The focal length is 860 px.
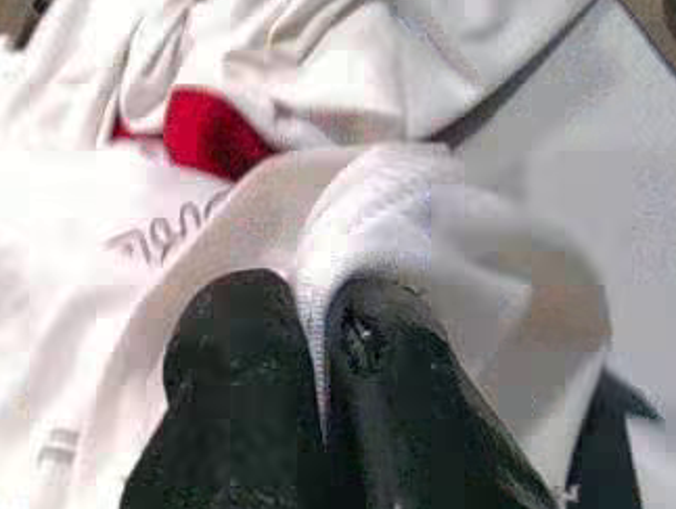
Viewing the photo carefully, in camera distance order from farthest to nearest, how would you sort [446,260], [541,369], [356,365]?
[541,369]
[446,260]
[356,365]

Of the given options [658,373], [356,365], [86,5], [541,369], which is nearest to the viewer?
[356,365]

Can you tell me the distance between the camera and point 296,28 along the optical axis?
0.291 m

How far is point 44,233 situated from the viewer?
10.75 inches

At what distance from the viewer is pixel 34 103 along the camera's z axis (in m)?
0.388

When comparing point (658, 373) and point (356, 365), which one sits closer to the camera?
point (356, 365)

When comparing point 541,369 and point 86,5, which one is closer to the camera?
point 541,369

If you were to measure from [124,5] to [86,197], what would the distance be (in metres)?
0.127

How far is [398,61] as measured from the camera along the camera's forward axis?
0.290m

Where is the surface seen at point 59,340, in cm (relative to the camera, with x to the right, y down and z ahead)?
(-8.4, 2.6, 24.8)

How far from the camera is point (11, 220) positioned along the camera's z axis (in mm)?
288

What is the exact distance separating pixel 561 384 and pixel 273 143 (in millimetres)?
160

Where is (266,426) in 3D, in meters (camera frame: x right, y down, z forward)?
(-0.006, 0.013, 0.066)

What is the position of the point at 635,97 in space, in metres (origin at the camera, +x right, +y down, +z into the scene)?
(0.091, -0.048, 0.274)

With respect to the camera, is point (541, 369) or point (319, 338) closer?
point (319, 338)

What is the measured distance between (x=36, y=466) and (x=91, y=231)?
0.076 m

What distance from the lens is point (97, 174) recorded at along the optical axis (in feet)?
0.914

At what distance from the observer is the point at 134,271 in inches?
10.04

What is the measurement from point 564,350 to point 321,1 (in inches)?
7.28

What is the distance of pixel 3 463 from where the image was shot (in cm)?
23.7

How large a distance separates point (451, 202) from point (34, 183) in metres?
0.238

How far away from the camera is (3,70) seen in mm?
468

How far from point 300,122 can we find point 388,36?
0.136ft
